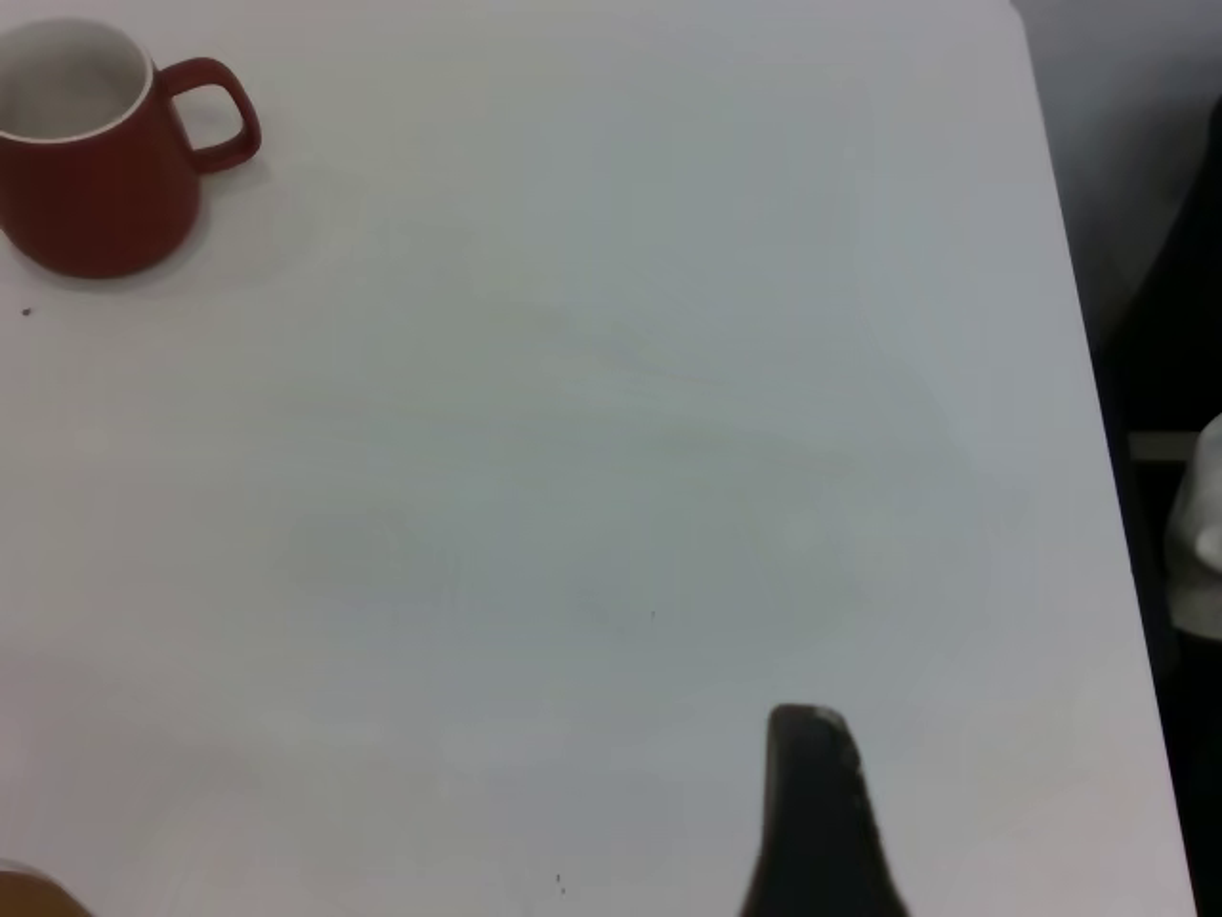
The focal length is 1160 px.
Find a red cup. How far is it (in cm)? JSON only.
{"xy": [98, 148], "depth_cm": 48.2}
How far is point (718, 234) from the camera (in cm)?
59.9
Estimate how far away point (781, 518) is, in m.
0.522
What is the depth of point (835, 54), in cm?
67.0
